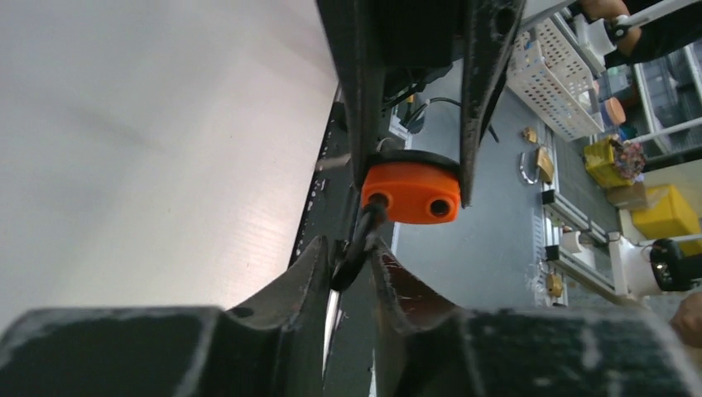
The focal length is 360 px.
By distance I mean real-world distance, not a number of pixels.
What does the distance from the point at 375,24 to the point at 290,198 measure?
0.762 ft

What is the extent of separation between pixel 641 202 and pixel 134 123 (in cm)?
424.3

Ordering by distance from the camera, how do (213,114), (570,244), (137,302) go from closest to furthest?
1. (137,302)
2. (213,114)
3. (570,244)

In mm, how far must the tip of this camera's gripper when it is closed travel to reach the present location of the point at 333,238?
240

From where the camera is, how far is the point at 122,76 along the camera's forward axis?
29.9 centimetres

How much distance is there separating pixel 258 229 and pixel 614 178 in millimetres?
3825

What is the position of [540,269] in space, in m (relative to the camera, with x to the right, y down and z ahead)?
(0.351, 0.130, 0.660)

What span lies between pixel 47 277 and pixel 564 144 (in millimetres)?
1017

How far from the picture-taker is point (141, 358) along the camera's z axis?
1.26 inches

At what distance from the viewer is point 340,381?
1.099ft

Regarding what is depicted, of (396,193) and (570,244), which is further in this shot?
(570,244)

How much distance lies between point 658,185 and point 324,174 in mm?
4255

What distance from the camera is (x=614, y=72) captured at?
385.7cm

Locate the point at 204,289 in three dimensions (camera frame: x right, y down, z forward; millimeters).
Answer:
(-124, 76, 298)

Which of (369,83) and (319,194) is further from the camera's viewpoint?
(319,194)

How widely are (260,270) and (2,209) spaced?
0.19m

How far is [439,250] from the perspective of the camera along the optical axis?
49.4 cm

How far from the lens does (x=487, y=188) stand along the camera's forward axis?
61.3 centimetres

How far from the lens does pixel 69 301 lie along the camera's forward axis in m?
0.24

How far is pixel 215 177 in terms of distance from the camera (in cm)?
32.8

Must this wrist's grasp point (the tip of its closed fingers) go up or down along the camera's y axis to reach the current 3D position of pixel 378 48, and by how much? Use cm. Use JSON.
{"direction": "up", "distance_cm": 9.5}

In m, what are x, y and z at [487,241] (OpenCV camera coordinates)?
(0.217, 0.068, 0.572)

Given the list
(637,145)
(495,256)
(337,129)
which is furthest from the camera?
(637,145)

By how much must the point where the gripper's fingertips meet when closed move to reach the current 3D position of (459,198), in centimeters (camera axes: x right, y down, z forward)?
(5.2, -1.9, 1.9)

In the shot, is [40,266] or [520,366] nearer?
[520,366]

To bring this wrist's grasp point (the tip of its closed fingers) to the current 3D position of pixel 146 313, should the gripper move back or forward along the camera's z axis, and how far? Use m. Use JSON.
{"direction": "back", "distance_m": 0.115}

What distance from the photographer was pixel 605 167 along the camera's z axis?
3194mm
